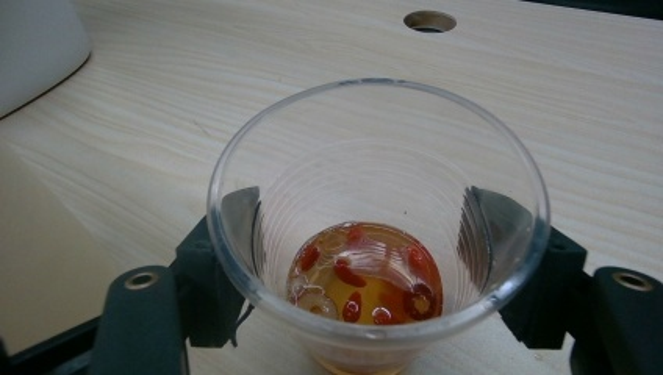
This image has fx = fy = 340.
How much is the distance from pixel (208, 75) to pixel (499, 207)? Give it in millimetres. A rough figure will do. Don't use digits.
Two hundred fifty-seven millimetres.

How much is the distance from pixel (524, 125) to pixel (543, 360)? Give it in millimetres. A rough figure will do. Don't use digits.
One hundred forty-nine millimetres.

How much is the distance from pixel (401, 91) to pixel (480, 233)? Give it in millimetres. A rough figure will do. Don't use digits.
Forty-five millimetres.

What's the camera's distance to pixel (401, 91)? Give it in millimetres. A rough figure will do. Don't use digits.
Ninety-five millimetres.

